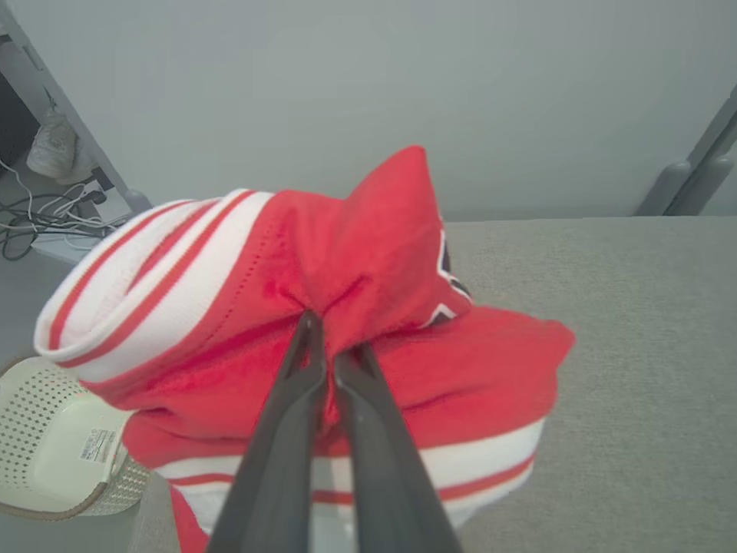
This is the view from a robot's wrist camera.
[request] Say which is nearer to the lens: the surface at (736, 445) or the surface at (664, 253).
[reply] surface at (736, 445)
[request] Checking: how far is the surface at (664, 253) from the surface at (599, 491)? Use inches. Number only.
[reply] 9.5
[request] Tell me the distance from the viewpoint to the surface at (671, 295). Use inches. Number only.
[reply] 12.9
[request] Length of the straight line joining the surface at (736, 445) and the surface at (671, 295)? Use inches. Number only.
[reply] 4.9
